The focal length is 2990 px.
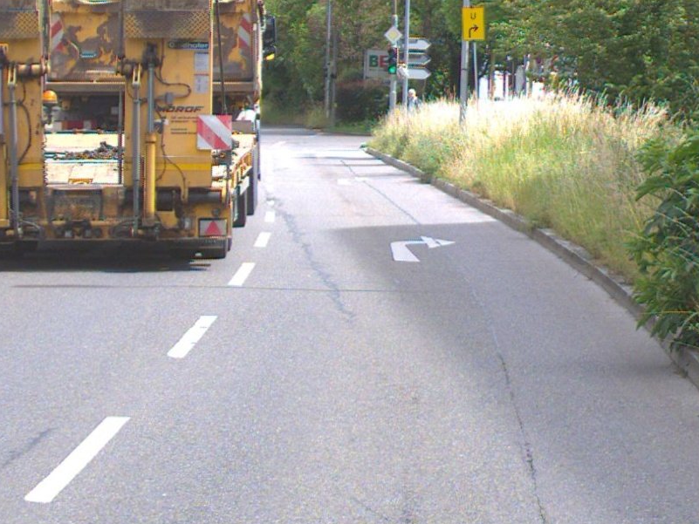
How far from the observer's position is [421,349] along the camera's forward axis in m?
17.9

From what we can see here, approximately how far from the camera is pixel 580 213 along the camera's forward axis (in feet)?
99.2

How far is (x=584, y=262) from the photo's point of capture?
26.6 meters

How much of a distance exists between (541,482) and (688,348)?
5.88m

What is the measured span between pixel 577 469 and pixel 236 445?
1718mm

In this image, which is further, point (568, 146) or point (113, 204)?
point (568, 146)

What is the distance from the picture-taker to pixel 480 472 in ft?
40.8

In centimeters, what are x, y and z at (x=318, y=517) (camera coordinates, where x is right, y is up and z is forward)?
(-11, -93, 1103)

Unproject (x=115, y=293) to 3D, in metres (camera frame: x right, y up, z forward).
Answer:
(-1.73, -0.23, 22.17)

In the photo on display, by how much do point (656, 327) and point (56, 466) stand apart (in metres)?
7.65

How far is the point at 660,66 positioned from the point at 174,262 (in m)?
32.1

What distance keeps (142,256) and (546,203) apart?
8653 mm

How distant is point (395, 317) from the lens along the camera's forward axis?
2010cm

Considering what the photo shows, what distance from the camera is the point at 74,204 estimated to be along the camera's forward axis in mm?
24478

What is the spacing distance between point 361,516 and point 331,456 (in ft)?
6.42

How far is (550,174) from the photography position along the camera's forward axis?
36.0 m

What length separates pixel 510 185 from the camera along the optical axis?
39758mm

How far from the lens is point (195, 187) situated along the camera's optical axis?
24.3m

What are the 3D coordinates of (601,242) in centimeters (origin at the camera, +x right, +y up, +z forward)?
(232, 17, 2750)
